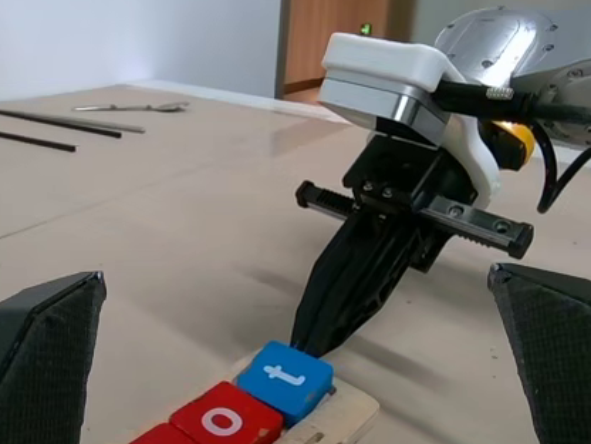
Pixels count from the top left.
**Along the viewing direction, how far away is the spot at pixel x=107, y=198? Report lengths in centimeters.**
41.3 centimeters

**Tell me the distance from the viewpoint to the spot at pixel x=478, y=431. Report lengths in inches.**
8.5 inches

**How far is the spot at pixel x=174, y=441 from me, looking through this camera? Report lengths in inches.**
7.0 inches

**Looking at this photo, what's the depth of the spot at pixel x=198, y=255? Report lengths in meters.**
0.335 meters

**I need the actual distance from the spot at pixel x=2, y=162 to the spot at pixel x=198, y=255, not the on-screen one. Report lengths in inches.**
10.0 inches

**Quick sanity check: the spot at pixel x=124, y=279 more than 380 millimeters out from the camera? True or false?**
false

